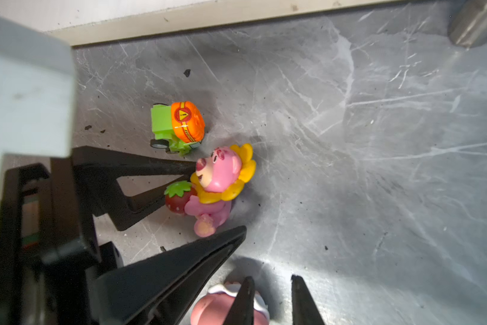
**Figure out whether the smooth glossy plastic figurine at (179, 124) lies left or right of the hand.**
For the smooth glossy plastic figurine at (179, 124), it's left.

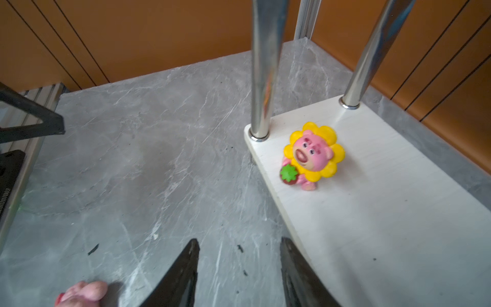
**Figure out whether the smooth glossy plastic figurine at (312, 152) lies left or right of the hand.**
For the smooth glossy plastic figurine at (312, 152), it's right.

